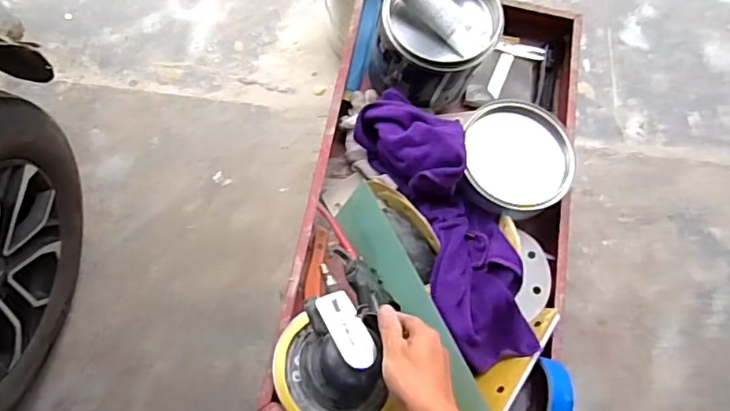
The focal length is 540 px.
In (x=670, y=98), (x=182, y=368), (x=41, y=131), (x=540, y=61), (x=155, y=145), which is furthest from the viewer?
(x=670, y=98)

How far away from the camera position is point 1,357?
1050mm

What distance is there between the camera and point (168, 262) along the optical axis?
1.365 meters

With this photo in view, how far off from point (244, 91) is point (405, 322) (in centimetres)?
113.7

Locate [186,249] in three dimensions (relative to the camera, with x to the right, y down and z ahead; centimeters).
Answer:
(-47.4, 11.5, 138.2)

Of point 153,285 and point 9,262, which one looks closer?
point 9,262

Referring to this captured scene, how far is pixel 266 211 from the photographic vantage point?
1.415 meters

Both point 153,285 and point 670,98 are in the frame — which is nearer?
point 153,285

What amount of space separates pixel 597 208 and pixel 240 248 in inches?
38.38

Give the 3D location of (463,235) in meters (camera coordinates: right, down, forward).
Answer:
(0.117, 0.036, 0.679)

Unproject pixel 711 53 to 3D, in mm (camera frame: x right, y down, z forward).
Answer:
(1019, -457, 1709)

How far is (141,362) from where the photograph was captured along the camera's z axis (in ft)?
4.249

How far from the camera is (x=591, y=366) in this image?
147.5 centimetres

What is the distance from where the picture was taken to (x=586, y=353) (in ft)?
4.848

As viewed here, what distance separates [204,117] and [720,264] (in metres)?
1.430

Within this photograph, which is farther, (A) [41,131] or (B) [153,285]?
(B) [153,285]

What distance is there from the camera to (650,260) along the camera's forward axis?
150.1cm

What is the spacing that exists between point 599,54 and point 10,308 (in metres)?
1.709

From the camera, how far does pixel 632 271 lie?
149.4 centimetres

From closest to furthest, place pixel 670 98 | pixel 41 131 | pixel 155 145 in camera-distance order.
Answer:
pixel 41 131 → pixel 155 145 → pixel 670 98

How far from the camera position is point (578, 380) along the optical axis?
146.5 cm

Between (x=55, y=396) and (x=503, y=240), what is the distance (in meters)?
1.122

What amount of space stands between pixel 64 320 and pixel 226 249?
0.429 metres
